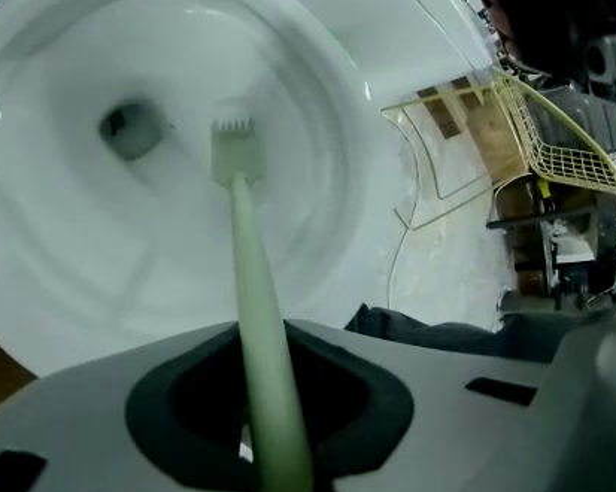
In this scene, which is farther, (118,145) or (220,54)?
(118,145)

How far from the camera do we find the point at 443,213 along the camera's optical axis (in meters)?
0.988

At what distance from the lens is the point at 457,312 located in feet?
3.468

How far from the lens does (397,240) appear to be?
818 mm

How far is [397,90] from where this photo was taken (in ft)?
1.970

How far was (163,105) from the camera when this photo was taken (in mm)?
225

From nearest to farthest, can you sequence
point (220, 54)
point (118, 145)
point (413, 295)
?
point (220, 54) → point (118, 145) → point (413, 295)

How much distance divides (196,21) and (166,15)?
37 mm

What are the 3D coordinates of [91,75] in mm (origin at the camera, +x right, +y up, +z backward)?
(-233, 187, -132)

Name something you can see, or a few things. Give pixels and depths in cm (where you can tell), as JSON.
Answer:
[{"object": "pale green toilet brush handle", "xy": [263, 322]}, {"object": "drain", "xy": [129, 128], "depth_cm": 26.0}]

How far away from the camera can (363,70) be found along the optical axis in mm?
555

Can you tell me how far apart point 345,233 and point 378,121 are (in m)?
0.106

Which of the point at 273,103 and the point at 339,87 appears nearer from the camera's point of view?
the point at 339,87

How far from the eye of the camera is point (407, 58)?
18.45 inches

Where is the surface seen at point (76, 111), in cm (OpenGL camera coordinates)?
(-25.5, 14.8, -14.1)

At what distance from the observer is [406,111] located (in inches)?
35.14

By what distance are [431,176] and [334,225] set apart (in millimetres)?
971

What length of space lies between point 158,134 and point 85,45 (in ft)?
0.533
